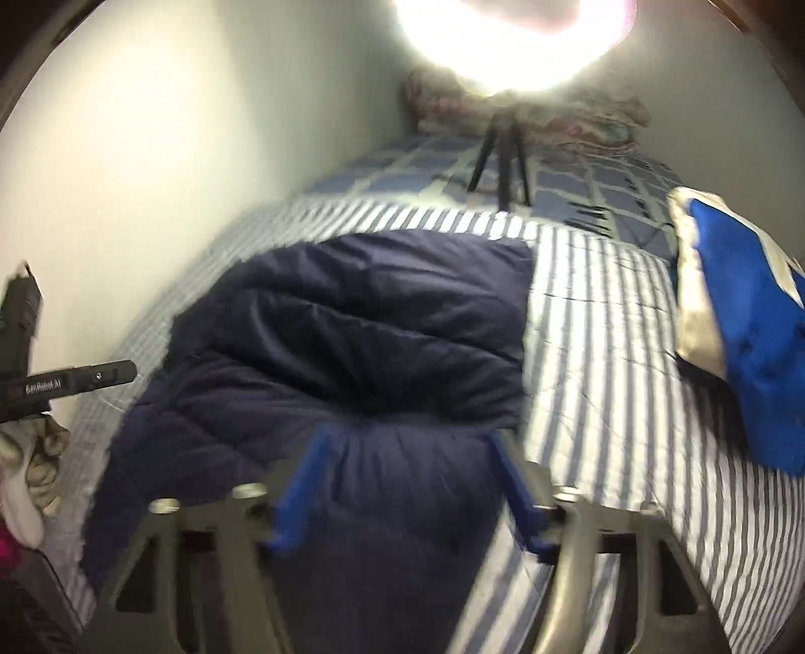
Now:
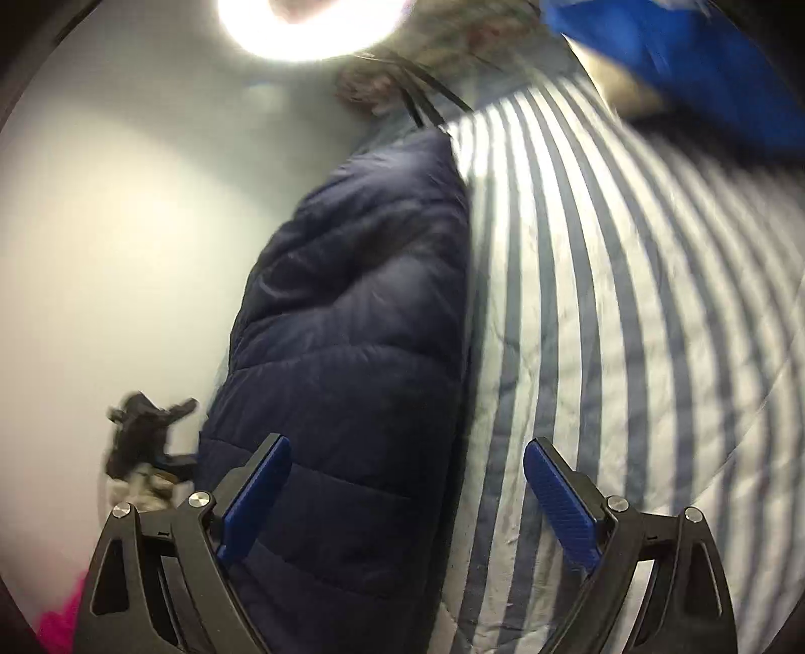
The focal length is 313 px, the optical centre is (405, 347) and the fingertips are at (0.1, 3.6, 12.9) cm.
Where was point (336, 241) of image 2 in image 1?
[393, 348]
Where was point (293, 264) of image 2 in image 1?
[316, 330]
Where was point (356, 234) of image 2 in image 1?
[426, 360]
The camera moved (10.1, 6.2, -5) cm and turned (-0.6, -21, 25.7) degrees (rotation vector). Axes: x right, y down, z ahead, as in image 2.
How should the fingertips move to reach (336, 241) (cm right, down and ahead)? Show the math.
In image 1: (393, 348)
Lens distortion: small
With the camera's turn undone = (393, 348) rotated by (0.6, 21, -25.7) degrees = (508, 324)
Shift in x = 508 − 336 = 172 px
Pixels from centre = 508 − 405 = 103 px
Depth = (focal length × move right − pixels from centre × move ahead) / shift = (313 × 10.1 − 103 × (-5)) / 172 = (3161.3 − (-515)) / 172 = 3676.3 / 172 = 21.4 cm
Right of the camera ≈ -5.0 cm
Down from the camera ≈ -7.6 cm
Offset = (right, down, depth) − fingertips = (-5.0, -7.6, 21.4) − (0.1, 3.6, 12.9) = (-5.1, -11.2, 8.5) cm
Between the fingers? no
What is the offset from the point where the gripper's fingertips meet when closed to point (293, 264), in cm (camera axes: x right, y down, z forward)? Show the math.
In image 1: (316, 330)
Lens distortion: small
With the camera's turn undone = (316, 330) rotated by (0.6, 21, -25.7) degrees = (430, 341)
Shift in x = 430 − 293 = 137 px
Pixels from centre = 430 − 405 = 25 px
Depth = (focal length × move right − pixels from centre × move ahead) / shift = (313 × 10.1 − 25 × (-5)) / 137 = (3161.3 − (-125)) / 137 = 3286.3 / 137 = 24.0 cm
Right of the camera ≈ -9.2 cm
Down from the camera ≈ -6.8 cm
Offset = (right, down, depth) − fingertips = (-9.2, -6.8, 24.0) − (0.1, 3.6, 12.9) = (-9.3, -10.4, 11.1) cm
Between the fingers? no
